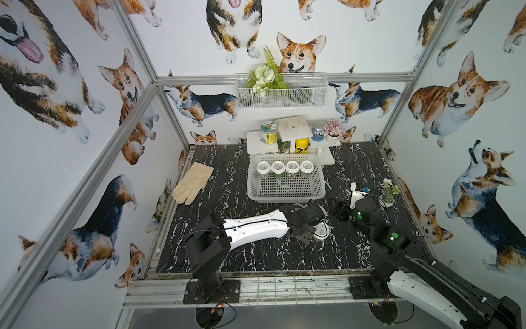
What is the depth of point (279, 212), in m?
0.574
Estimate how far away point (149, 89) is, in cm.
89.1
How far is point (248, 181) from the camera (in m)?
0.954
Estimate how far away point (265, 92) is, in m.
0.826
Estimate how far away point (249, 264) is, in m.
0.817
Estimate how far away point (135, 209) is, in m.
0.799
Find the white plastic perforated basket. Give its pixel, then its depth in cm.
(272, 178), 106.6 cm
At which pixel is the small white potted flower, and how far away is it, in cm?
(387, 198), 93.7 cm
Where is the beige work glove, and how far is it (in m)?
(191, 183), 1.062 m
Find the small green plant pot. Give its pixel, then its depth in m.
(283, 146), 1.119 m
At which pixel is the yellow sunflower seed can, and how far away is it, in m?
(269, 128), 0.967 m
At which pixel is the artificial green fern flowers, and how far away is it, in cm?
(268, 76), 78.3 cm
